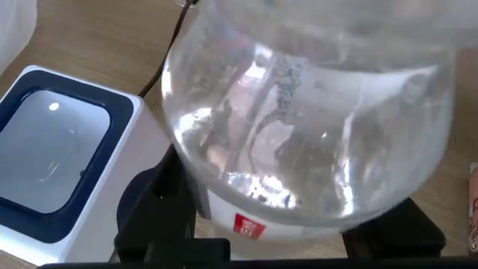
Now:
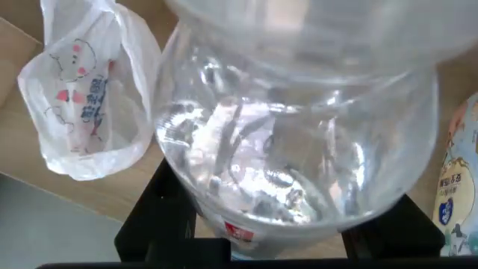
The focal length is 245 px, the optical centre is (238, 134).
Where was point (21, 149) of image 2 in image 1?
out of view
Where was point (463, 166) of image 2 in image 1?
out of view
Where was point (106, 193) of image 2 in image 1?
out of view
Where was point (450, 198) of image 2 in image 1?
out of view
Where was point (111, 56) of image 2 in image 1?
out of view
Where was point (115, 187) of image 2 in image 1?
out of view
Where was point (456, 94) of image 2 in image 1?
[465, 131]
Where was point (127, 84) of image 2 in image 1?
out of view
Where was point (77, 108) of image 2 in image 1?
out of view
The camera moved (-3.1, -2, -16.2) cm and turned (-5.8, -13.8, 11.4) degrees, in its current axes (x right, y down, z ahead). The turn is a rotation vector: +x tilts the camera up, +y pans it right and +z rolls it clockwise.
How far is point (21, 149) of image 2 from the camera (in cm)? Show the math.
Same point in image 1: out of view, so can't triangulate
Depth ≈ 54.7 cm
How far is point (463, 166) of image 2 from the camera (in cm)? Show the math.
Same point in image 1: out of view, so can't triangulate
Depth ≈ 25.0 cm
